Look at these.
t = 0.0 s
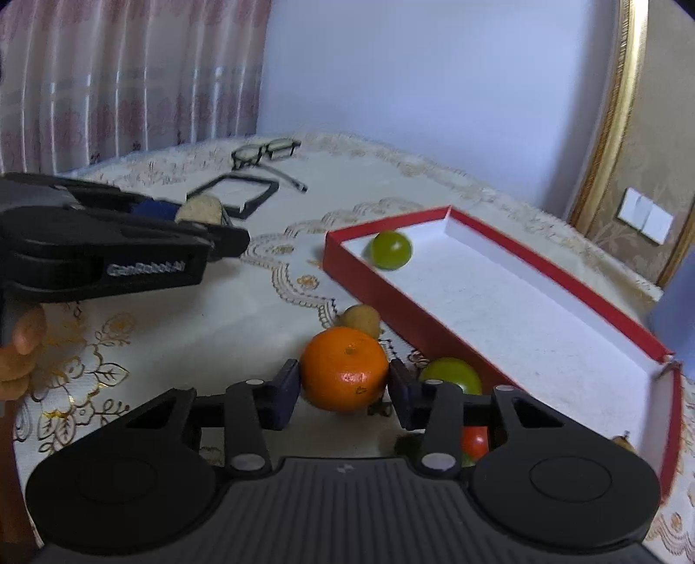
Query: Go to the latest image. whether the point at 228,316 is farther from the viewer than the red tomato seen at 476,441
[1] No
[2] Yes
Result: 2
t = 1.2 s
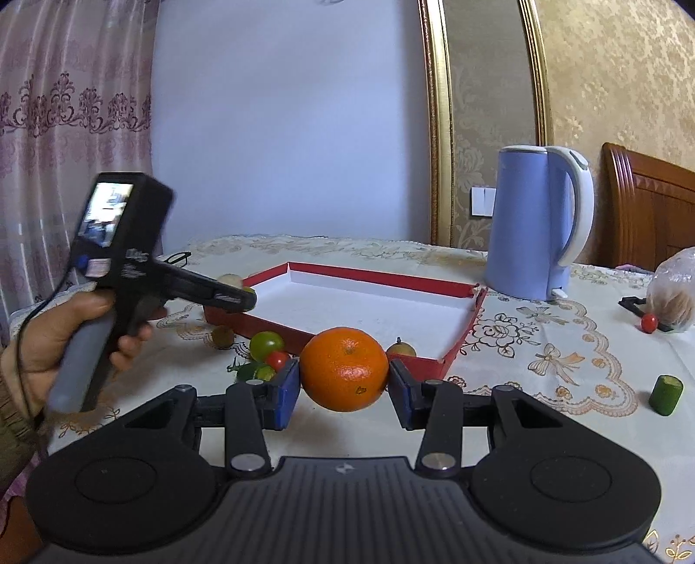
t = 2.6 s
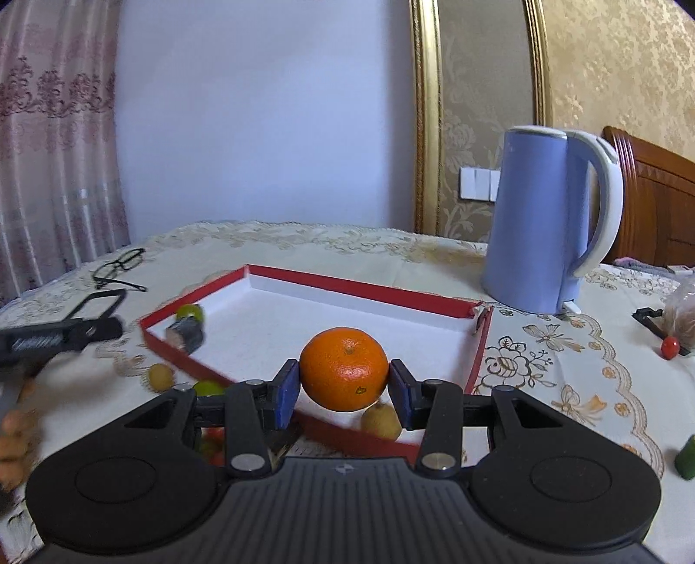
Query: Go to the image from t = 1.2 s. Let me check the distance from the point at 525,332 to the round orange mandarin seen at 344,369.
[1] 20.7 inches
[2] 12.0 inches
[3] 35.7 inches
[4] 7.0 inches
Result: 2
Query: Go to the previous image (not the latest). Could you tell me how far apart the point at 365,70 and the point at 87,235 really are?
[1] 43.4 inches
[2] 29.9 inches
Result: 1
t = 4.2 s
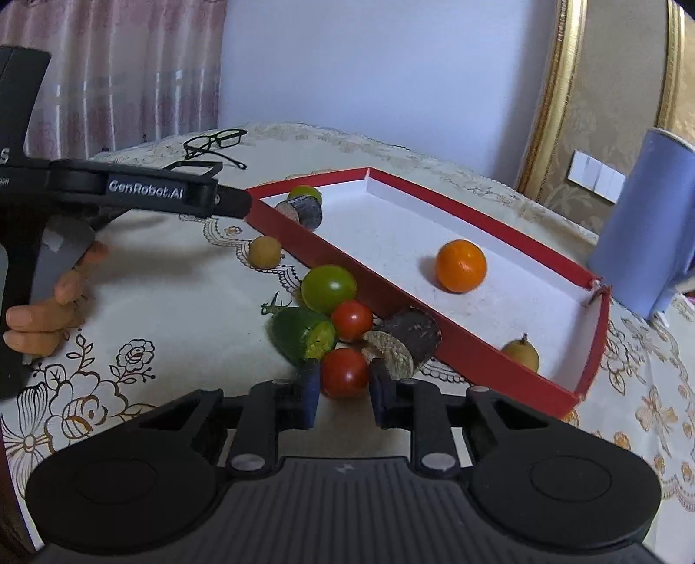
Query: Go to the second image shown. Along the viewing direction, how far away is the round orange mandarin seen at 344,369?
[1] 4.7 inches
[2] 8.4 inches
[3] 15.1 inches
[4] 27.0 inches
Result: 1
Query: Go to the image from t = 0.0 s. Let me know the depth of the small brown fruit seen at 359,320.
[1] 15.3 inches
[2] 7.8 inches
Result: 2
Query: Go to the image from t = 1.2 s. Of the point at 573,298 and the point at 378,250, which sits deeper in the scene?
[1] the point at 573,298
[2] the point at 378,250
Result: 2
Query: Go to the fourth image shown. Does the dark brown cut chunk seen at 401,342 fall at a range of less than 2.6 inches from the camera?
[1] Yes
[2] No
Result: 2
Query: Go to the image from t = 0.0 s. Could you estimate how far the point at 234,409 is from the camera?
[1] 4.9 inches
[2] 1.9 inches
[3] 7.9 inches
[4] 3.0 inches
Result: 4
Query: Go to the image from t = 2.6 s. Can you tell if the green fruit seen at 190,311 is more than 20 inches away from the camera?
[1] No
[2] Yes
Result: 1
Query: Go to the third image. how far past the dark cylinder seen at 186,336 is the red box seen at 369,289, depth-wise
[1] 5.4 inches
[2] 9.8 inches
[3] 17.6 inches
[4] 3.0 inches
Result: 4
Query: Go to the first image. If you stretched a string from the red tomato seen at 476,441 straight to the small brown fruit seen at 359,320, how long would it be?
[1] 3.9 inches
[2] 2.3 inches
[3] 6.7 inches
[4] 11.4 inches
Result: 1
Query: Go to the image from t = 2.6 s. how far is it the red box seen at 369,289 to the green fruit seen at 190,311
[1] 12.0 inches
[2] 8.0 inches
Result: 2
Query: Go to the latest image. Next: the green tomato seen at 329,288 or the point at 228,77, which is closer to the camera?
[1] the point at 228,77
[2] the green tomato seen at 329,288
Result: 2
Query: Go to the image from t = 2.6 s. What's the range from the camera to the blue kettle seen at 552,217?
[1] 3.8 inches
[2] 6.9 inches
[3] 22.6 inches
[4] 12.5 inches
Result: 4
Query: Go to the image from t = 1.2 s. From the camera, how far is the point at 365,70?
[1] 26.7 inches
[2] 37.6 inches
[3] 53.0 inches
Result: 2
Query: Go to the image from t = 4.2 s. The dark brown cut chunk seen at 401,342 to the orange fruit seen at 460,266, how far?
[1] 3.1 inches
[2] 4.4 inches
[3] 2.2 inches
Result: 2
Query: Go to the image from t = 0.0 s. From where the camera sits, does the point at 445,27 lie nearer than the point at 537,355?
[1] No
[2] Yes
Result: 1
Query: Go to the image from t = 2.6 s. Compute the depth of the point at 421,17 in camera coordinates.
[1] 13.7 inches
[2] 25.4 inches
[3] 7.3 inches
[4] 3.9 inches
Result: 2
